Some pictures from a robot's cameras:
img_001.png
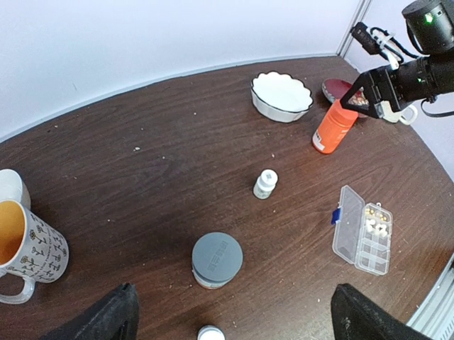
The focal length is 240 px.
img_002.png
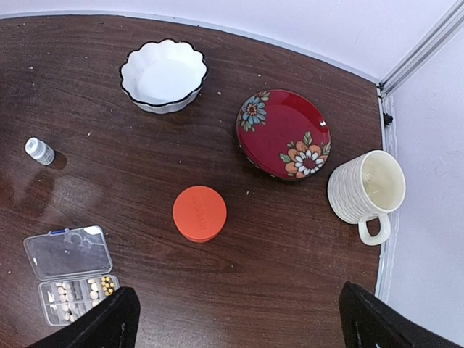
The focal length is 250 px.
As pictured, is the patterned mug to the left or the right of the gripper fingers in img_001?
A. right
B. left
B
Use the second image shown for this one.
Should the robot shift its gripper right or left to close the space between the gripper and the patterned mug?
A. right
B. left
A
